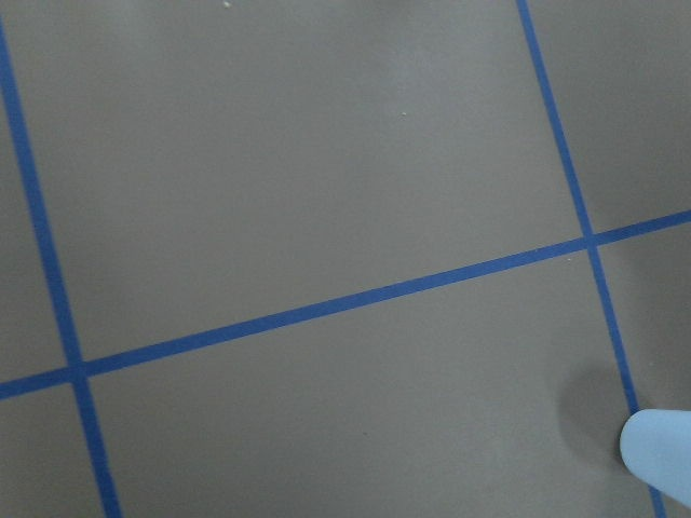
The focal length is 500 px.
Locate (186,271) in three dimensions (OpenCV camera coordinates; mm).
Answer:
(-106, 7, 334)

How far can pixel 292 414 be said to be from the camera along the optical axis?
0.34m

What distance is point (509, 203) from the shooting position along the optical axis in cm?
39.2

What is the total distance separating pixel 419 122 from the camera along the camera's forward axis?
14.94 inches

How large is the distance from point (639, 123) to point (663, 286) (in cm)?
14.0

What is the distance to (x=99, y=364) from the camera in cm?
31.8

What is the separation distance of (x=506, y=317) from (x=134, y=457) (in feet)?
0.91

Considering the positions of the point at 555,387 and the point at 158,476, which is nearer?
the point at 158,476

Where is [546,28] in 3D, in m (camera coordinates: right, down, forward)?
(0.166, -0.192, 0.411)

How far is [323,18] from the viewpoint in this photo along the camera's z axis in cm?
36.8

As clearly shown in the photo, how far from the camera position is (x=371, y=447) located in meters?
0.35

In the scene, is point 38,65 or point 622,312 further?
point 622,312

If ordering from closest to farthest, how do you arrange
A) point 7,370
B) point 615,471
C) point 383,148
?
1. point 7,370
2. point 383,148
3. point 615,471

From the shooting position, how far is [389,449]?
14.02 inches

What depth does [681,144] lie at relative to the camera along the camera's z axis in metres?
0.43

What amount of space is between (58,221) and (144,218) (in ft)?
0.17

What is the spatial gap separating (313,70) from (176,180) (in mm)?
126

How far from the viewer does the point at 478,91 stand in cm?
39.3

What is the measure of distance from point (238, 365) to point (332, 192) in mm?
137

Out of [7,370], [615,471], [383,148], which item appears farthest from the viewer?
[615,471]

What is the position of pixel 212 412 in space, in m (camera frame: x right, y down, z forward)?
(-0.088, 0.100, 0.331)

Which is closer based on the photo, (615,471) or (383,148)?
(383,148)

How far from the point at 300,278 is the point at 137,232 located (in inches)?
4.40
